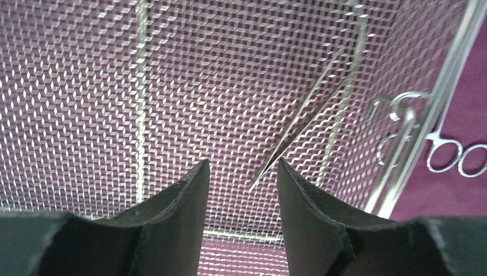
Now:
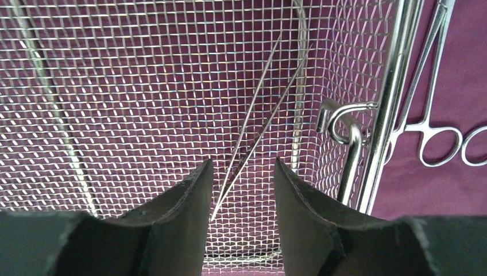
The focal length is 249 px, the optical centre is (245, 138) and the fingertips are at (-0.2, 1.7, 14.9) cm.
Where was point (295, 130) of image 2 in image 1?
[335, 123]
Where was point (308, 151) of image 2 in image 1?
[341, 142]
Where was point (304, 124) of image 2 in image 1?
[344, 118]
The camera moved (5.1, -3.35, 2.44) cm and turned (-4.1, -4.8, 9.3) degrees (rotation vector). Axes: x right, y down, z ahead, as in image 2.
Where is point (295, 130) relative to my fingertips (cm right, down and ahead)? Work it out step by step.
In image 1: (335, 123)
Lens distortion: small
Corrected for the turn = (335, 123) rotated by (4.1, 4.8, -9.3) degrees = (355, 87)
Parallax in x = 355 − 295 = 60 px
Pixels from centre = 355 − 245 = 110 px
Depth = (focal length × move right − pixels from centre × move ahead) / parallax = (249 × 5.1 − 110 × 2.44) / 60 = (1269.9 − 268.4) / 60 = 1001.5 / 60 = 16.7 cm
Right of the camera = (x − centre x) × depth / focal length = (295 − 245) × 16.7 / 249 = 3.4 cm
Down from the camera = (y − centre y) × depth / focal length = (130 − 138) × 16.7 / 249 = -0.5 cm
From the fingertips = (right, down, depth) − fingertips = (3.4, -0.5, 16.7) − (-0.2, 1.7, 14.9) = (3.6, -2.2, 1.8) cm
Between the fingers? no
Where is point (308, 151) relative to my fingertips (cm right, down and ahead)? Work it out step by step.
In image 1: (341, 142)
Lens distortion: small
Corrected for the turn = (341, 142) rotated by (4.1, 4.8, -9.3) degrees = (364, 106)
Parallax in x = 364 − 308 = 56 px
Pixels from centre = 364 − 245 = 119 px
Depth = (focal length × move right − pixels from centre × move ahead) / parallax = (249 × 5.1 − 119 × 2.44) / 56 = (1269.9 − 290.36) / 56 = 979.54 / 56 = 17.5 cm
Right of the camera = (x − centre x) × depth / focal length = (308 − 245) × 17.5 / 249 = 4.4 cm
Down from the camera = (y − centre y) × depth / focal length = (151 − 138) × 17.5 / 249 = 0.9 cm
From the fingertips = (right, down, depth) − fingertips = (4.4, 0.9, 17.5) − (-0.2, 1.7, 14.9) = (4.6, -0.8, 2.6) cm
Between the fingers? no
